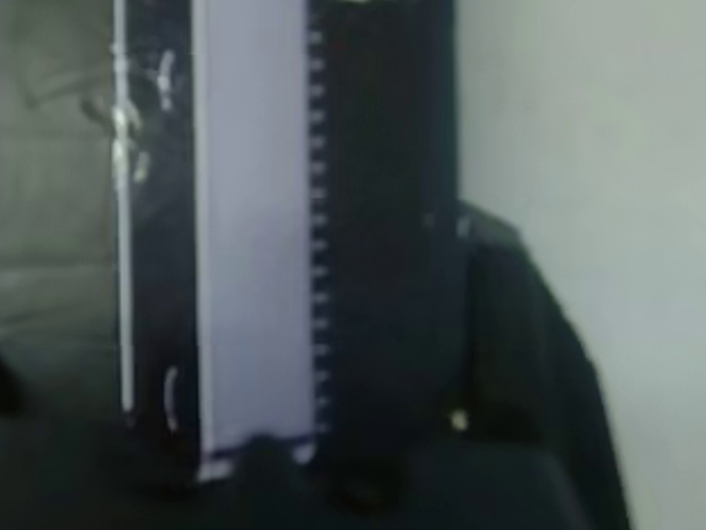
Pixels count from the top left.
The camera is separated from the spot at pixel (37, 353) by 0.075 metres.
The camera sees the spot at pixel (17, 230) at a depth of 0.076 metres.
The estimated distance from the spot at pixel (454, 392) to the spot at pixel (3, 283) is 0.057 metres.
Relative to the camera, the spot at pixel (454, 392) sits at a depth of 0.085 metres.
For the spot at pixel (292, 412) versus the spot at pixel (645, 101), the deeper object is the spot at pixel (645, 101).
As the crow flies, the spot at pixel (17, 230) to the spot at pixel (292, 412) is 0.040 metres.
